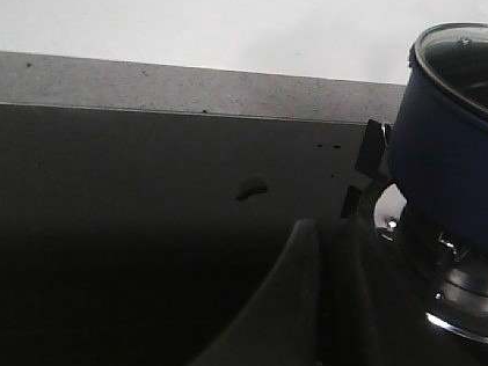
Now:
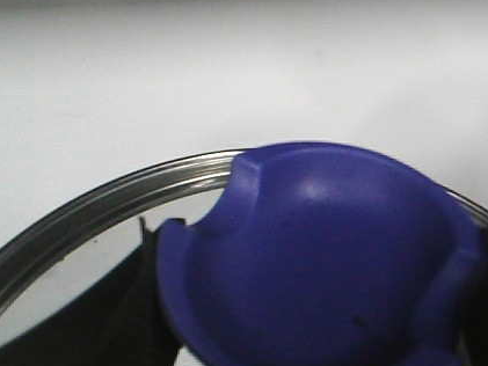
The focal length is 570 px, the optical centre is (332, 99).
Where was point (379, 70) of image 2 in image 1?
out of view
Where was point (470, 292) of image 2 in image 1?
on the gripper
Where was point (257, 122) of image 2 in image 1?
out of view
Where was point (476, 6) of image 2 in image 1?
out of view
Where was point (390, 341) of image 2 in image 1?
moved
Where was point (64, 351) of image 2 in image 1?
on the gripper
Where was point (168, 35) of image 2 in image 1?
out of view
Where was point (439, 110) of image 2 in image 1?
out of view
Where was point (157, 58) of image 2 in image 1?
out of view
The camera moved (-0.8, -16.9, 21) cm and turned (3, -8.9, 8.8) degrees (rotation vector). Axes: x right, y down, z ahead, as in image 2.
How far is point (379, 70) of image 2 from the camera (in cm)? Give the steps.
Match in image 1: out of view, so can't triangulate
Depth ≈ 31.2 cm
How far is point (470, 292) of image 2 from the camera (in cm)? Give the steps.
Match in image 1: it moves with the camera, so can't triangulate
Depth ≈ 10.5 cm
